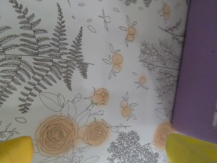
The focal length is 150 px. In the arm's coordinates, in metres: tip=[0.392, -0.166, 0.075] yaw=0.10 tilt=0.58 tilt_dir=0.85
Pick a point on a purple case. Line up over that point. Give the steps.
Purple case: at (198, 65)
Going straight down, the gripper lands at: (73, 120)
Error right in the picture: about 0.145 m
Error up in the picture: about 0.054 m
Picture right, in the arm's axes = (cos(yaw), sin(yaw)) = (cos(0.10), sin(0.10)) = (0.995, 0.100)
Picture up, in the arm's axes = (-sin(yaw), cos(yaw)) = (-0.100, 0.995)
Move = error right * picture right + error up * picture up = 0.145 * (0.995, 0.100) + 0.054 * (-0.100, 0.995) = (0.139, 0.068) m
New position = tip + move = (0.392, -0.166) + (0.139, 0.068) = (0.531, -0.098) m
Length of the move = sqrt(0.139^2 + 0.068^2) = 0.155 m
Already lined up (within 0.02 m)? 0.155 >= 0.02, so no
